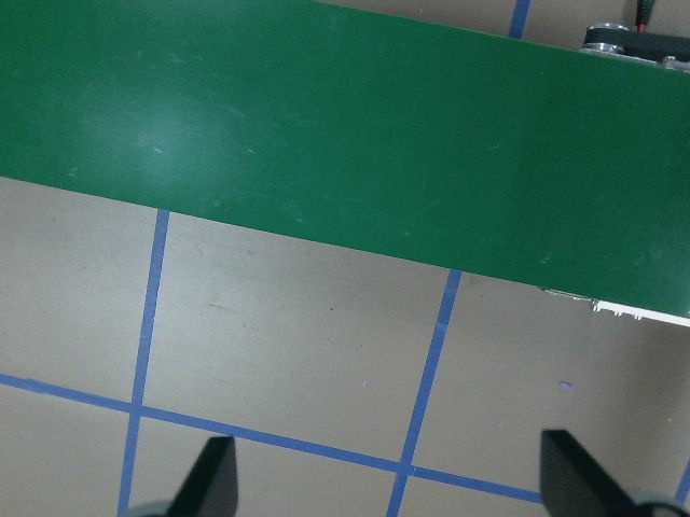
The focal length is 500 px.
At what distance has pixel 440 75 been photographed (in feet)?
1.02

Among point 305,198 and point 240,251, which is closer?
point 305,198

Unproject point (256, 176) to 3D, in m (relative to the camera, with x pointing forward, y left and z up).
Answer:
(0.329, 0.062, 0.054)

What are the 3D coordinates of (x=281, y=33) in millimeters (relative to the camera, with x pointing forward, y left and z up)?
(313, 42, 141)

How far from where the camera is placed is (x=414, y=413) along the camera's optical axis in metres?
0.43

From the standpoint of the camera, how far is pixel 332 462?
1.449 ft

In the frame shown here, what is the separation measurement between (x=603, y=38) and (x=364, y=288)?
0.24 m

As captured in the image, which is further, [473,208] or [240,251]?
[240,251]

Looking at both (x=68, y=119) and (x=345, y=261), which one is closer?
(x=68, y=119)

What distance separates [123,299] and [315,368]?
174 mm

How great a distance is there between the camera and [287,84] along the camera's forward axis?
319mm

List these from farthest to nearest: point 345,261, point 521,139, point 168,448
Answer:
point 168,448
point 345,261
point 521,139

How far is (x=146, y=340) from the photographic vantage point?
431 mm

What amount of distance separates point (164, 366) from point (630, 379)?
394 mm

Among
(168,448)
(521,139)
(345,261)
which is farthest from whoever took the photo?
(168,448)

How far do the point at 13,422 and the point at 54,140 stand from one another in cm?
28.3

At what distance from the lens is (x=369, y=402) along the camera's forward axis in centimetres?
42.9

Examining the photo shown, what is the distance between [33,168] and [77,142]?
0.118 ft

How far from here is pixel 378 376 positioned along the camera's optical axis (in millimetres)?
424

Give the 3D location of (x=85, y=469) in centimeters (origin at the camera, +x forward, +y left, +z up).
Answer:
(45.8, 24.3, -19.5)

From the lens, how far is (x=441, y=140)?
12.56 inches

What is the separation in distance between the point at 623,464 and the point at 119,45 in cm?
50.7

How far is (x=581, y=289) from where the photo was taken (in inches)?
12.97
